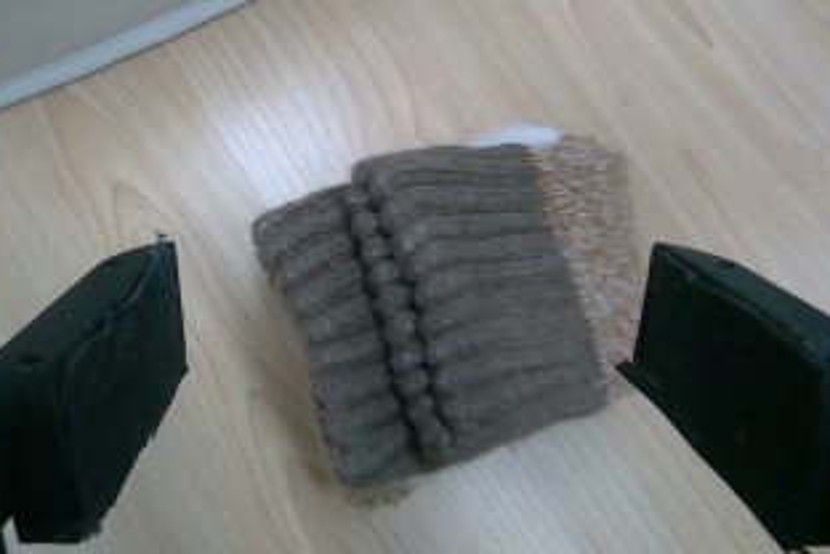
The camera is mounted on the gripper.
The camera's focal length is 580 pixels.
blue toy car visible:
N
the sock seen at (450,315) observed depth (centimeters):
15
